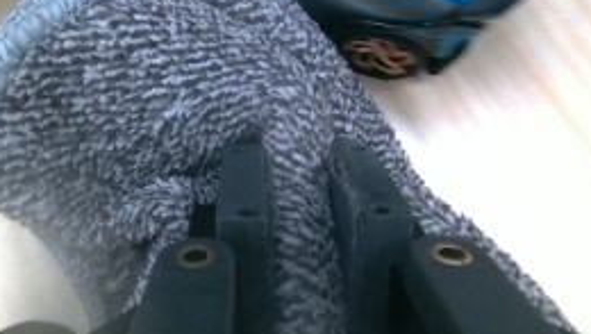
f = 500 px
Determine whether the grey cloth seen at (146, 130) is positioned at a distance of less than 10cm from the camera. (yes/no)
Yes.
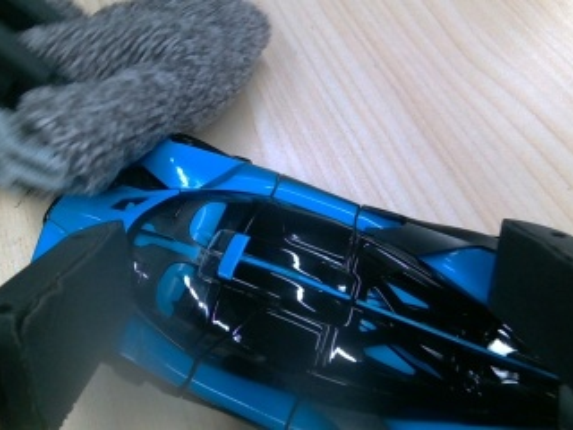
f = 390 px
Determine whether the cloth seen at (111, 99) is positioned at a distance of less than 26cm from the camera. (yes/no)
Yes.
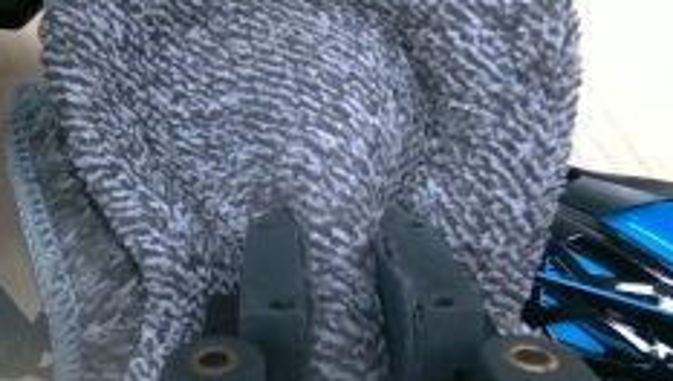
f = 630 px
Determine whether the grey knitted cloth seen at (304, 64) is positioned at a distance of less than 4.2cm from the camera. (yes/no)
No.
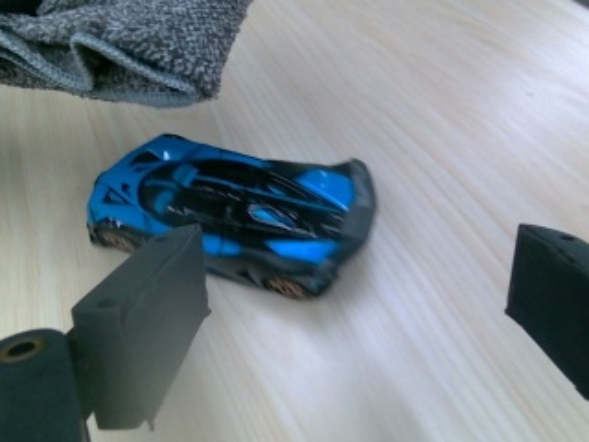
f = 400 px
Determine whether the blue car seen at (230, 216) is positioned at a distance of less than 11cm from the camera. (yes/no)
No.
